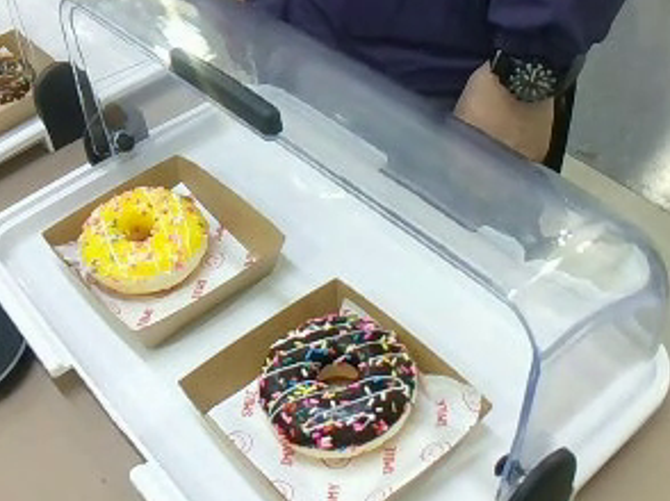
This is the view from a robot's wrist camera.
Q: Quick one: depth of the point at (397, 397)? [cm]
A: 45.1 cm
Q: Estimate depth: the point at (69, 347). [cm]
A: 52.9 cm
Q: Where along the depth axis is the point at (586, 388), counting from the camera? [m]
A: 0.390 m
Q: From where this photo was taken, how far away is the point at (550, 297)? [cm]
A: 33.8 cm
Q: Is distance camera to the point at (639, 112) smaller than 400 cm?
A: yes
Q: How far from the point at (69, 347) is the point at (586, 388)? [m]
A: 0.330 m
